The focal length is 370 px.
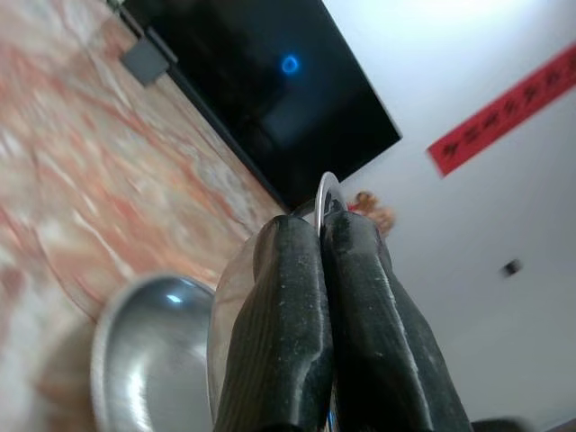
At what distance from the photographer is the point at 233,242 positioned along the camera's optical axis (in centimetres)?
59.6

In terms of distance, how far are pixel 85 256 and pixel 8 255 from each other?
0.196ft

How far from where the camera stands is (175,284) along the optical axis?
314 mm

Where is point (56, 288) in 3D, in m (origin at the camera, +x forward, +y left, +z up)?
(0.243, 0.157, -0.046)

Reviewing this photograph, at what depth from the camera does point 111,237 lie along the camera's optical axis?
0.330m

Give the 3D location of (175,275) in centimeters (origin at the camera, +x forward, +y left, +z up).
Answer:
(31.8, 10.0, -4.9)

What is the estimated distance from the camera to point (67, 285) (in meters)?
0.252

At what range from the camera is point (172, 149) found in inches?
24.01

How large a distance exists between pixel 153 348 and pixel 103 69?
1.556 ft

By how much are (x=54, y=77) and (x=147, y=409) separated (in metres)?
0.378

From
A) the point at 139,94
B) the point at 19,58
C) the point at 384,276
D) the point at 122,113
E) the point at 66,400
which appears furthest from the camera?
the point at 139,94

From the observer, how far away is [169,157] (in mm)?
575

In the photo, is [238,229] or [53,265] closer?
[53,265]

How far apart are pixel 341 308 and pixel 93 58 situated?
632mm

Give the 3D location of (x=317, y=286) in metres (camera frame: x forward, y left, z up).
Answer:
(0.065, -0.005, -0.012)

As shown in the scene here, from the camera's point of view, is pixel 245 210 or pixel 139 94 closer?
pixel 139 94

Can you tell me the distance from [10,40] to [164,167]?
21.7cm

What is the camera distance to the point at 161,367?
271mm

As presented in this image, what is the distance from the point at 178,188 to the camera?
20.88 inches

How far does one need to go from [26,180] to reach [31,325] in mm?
126

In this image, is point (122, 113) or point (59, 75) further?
point (122, 113)

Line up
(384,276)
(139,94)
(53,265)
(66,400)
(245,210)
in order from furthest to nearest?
1. (245,210)
2. (139,94)
3. (53,265)
4. (66,400)
5. (384,276)

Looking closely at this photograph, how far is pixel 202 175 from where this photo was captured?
66.7cm
